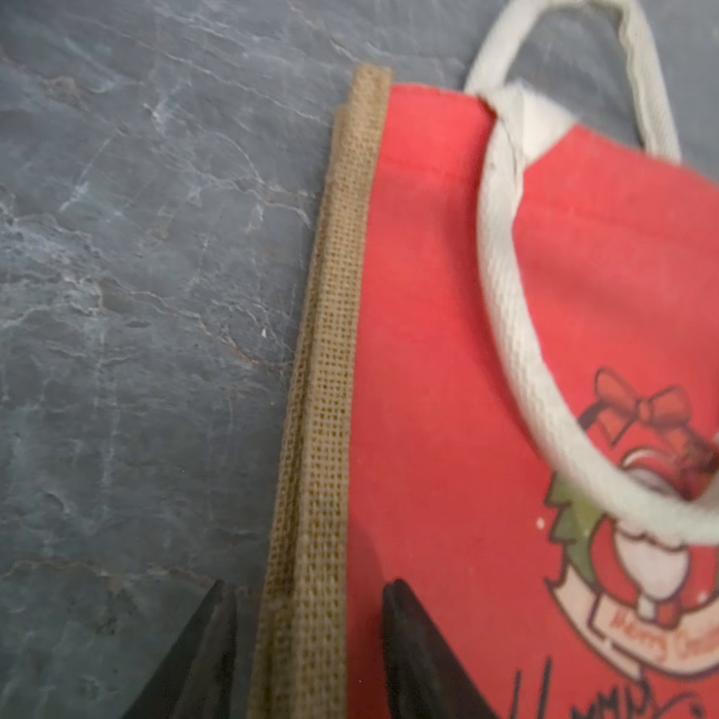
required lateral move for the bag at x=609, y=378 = right
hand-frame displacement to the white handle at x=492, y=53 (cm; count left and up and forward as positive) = [-8.9, 12.6, 17.8]
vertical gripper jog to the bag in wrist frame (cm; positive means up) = 1.7
